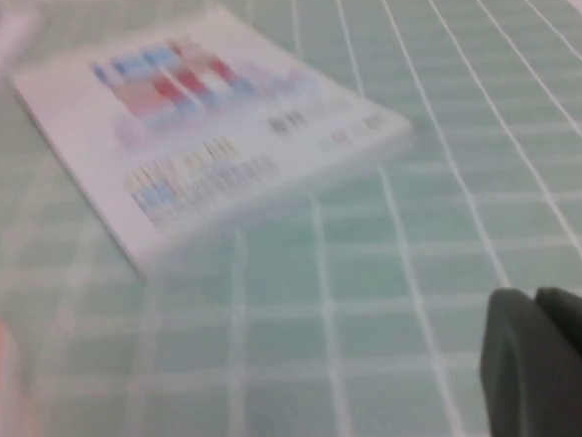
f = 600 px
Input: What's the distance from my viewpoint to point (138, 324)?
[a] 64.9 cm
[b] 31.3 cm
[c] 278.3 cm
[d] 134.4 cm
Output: b
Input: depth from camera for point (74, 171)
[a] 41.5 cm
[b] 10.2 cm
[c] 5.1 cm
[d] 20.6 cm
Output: a
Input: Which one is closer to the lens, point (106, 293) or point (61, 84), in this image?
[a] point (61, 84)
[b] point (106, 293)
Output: b
